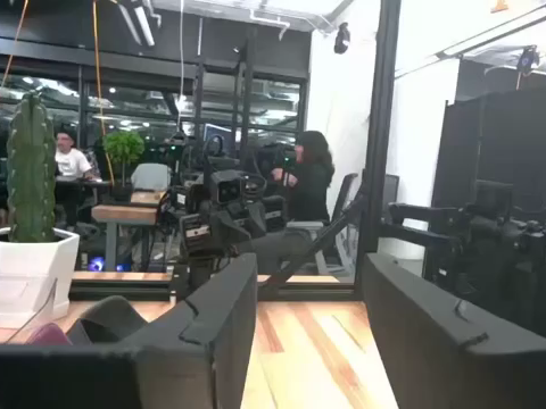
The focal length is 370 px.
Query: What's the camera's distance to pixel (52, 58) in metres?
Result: The depth is 4.15 m.
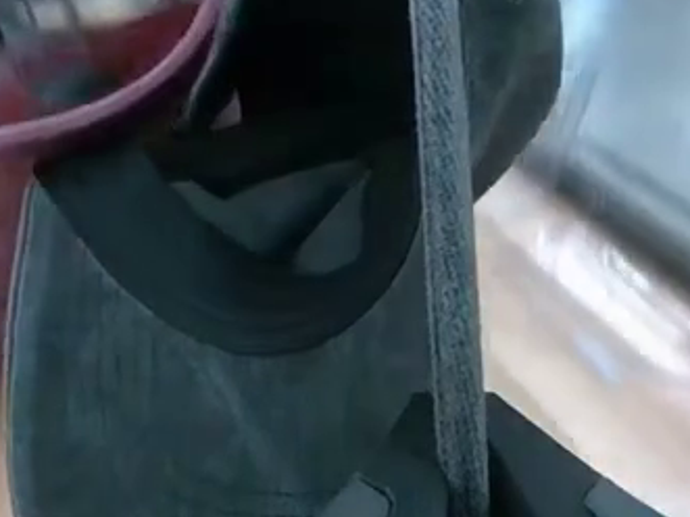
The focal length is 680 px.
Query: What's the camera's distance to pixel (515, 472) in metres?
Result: The depth is 0.07 m.
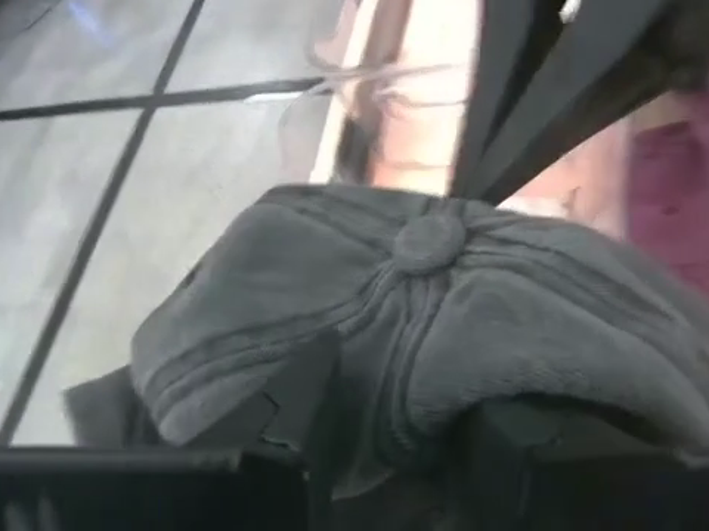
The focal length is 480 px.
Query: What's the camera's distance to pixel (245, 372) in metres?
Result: The depth is 0.10 m.
